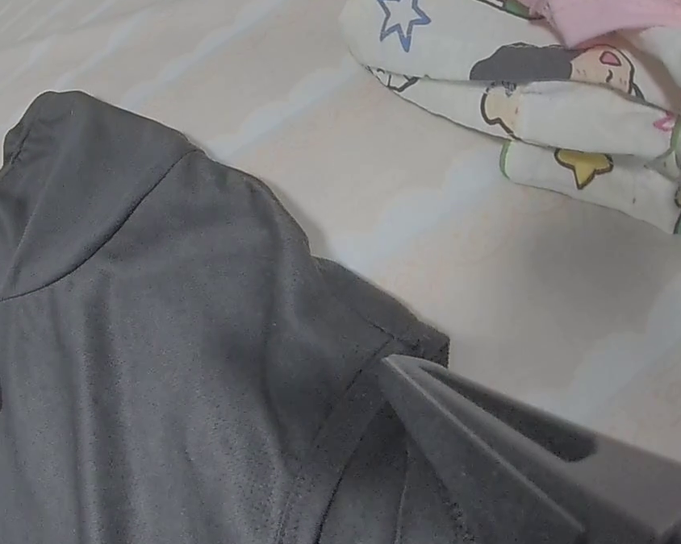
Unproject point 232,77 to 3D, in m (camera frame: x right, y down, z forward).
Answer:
(-0.052, -0.100, 0.197)

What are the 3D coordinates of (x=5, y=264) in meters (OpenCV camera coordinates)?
(-0.186, 0.006, 0.189)

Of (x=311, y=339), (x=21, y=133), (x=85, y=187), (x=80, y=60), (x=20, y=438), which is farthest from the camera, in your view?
(x=80, y=60)

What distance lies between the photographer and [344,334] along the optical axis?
5.29 inches

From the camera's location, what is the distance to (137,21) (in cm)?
23.9

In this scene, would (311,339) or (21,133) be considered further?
(21,133)

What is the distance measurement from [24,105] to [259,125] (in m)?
0.23

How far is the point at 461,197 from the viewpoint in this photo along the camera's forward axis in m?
0.15

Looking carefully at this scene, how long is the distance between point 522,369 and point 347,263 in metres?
0.07

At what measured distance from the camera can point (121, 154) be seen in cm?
18.9

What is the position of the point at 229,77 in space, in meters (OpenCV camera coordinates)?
(-0.054, -0.100, 0.197)

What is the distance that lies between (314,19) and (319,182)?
0.10 m

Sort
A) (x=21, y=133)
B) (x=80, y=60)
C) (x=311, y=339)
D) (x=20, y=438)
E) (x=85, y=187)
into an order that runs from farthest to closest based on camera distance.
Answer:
1. (x=80, y=60)
2. (x=21, y=133)
3. (x=85, y=187)
4. (x=20, y=438)
5. (x=311, y=339)

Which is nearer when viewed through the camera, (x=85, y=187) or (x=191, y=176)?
(x=191, y=176)

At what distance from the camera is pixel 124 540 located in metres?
0.14

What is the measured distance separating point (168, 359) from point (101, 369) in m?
0.03

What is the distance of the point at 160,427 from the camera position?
0.494ft

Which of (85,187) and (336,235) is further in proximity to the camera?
(85,187)

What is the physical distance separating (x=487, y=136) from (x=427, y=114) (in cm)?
2.5

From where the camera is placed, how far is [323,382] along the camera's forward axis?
0.441ft

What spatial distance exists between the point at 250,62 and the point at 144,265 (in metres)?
0.12

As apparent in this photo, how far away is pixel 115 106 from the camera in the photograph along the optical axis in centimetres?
20.9

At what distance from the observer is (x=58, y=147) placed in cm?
20.4
